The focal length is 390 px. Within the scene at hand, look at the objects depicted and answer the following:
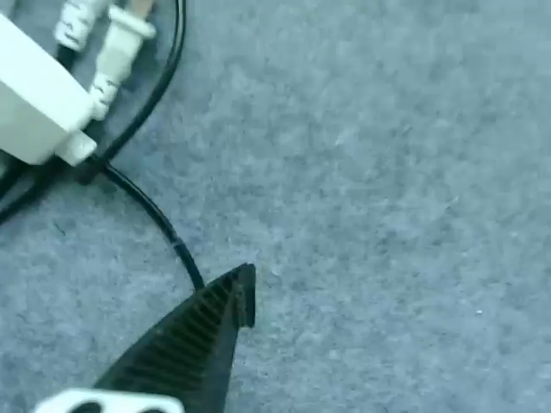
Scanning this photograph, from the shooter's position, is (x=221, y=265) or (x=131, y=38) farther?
(x=221, y=265)

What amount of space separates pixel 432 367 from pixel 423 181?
0.250ft

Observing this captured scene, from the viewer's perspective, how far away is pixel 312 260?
15.4 cm

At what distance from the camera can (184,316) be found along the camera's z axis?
0.099 metres

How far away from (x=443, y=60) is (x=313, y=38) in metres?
0.052

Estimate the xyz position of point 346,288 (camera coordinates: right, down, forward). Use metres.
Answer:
(0.024, 0.033, 0.156)

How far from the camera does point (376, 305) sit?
0.157 m

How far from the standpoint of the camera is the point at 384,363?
0.159m

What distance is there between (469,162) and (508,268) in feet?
0.153

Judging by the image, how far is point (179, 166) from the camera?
0.147 m

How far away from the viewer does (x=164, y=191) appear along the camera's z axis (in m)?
0.147

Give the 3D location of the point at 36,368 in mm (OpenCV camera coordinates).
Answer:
(-95, 62, 148)

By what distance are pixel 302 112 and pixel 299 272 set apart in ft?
0.205

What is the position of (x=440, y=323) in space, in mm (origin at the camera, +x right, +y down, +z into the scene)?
(63, 47, 159)

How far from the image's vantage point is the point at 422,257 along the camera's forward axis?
0.157 m

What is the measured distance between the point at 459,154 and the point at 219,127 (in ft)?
0.312

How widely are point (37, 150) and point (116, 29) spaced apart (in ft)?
0.154

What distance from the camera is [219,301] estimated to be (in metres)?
0.106

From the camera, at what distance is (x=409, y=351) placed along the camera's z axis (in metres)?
0.159

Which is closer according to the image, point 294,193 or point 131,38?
point 131,38
